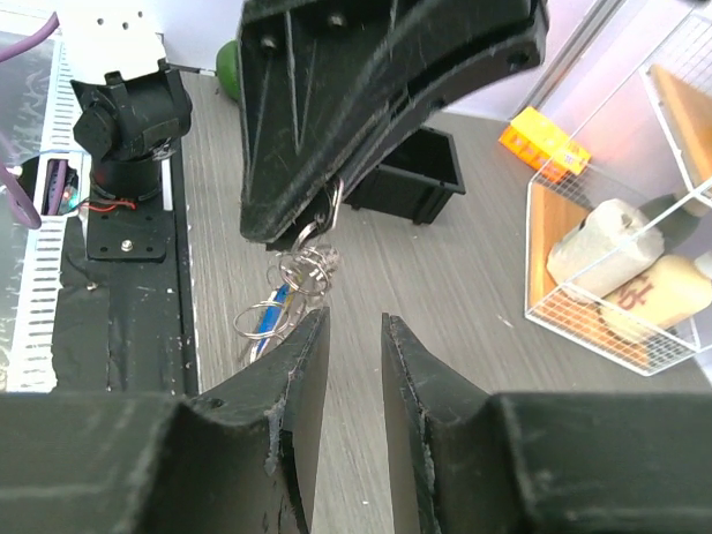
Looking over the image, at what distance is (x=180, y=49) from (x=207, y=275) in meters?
0.424

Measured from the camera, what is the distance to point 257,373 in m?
0.093

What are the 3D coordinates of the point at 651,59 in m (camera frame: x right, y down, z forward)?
(0.489, -0.344, 0.735)

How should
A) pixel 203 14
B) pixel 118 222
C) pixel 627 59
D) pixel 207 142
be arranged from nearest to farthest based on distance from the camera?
pixel 118 222
pixel 207 142
pixel 203 14
pixel 627 59

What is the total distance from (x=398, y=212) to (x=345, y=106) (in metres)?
0.466

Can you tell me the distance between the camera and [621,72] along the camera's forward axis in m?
0.788

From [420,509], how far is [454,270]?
54.1cm

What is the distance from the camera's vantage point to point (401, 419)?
0.079 meters

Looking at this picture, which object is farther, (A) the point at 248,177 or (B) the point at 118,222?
(B) the point at 118,222

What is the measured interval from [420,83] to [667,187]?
715mm

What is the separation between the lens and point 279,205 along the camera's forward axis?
0.161 m

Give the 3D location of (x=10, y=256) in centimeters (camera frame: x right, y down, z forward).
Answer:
(-30.9, -0.9, 40.4)

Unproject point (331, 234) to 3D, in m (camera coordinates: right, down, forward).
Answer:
(-0.029, -0.040, 0.555)

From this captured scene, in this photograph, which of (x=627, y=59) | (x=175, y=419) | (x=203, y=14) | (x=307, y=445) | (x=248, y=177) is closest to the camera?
(x=175, y=419)

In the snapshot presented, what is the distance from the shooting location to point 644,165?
0.737 m

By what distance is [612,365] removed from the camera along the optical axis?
0.593 meters

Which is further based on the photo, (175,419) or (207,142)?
(207,142)

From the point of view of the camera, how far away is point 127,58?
36.0 centimetres

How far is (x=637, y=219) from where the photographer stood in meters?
0.588

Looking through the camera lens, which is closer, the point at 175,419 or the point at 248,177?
the point at 175,419

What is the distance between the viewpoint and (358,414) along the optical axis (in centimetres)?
43.3

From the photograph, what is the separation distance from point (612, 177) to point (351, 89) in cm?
79.6

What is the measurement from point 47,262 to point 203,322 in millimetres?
149
